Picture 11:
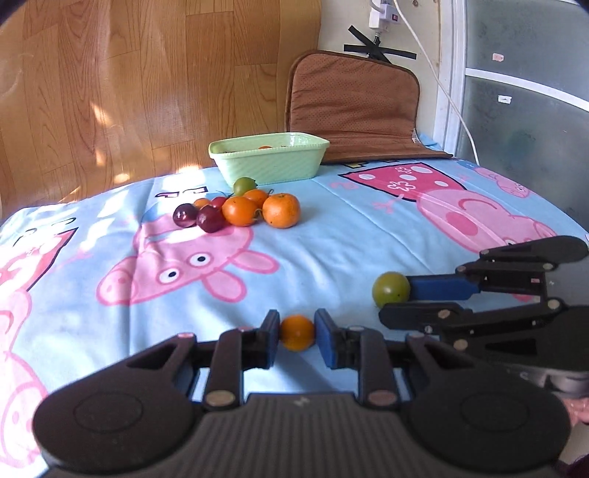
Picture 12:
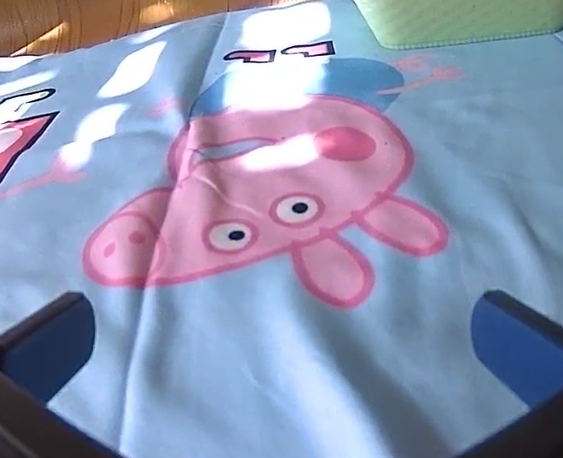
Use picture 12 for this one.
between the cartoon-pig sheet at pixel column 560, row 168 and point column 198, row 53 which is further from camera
Point column 198, row 53.
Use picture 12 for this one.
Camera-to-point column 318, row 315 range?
The depth is 21.5 cm.
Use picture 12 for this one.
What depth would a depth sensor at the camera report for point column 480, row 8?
About 34.5 cm from the camera.
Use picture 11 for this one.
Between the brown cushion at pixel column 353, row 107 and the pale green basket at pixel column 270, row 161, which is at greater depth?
The brown cushion is deeper.
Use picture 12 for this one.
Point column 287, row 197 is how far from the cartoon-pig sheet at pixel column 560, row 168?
12.4 cm
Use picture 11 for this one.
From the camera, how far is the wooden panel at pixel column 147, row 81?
37.2 cm, roughly.
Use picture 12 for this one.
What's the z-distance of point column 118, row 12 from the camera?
55.9 cm, roughly.
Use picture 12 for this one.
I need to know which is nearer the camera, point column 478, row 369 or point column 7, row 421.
Should be point column 7, row 421.
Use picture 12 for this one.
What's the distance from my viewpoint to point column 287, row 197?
Maybe 27.5 cm.
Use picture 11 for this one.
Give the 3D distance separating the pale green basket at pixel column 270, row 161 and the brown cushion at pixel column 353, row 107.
Around 33.8 cm.
